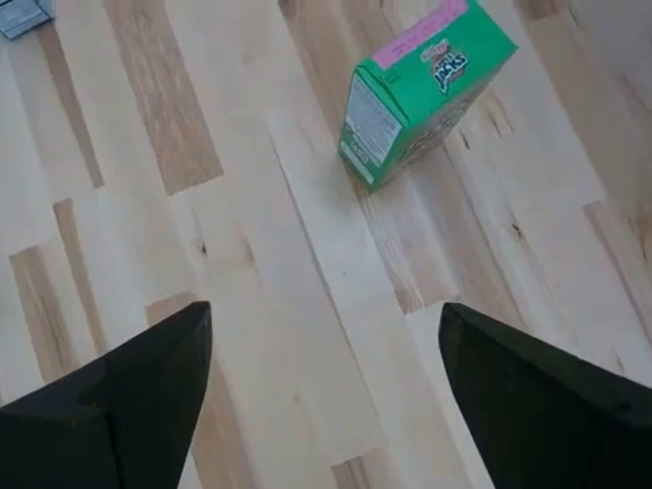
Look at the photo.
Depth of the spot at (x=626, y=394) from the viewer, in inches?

2.6 in.

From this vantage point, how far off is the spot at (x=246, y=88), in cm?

34.5 cm.

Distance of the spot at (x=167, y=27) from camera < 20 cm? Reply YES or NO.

NO.

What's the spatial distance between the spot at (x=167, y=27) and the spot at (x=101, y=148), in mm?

114 mm.

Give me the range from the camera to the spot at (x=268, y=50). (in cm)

35.0 cm.

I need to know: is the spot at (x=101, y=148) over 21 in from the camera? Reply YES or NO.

NO.

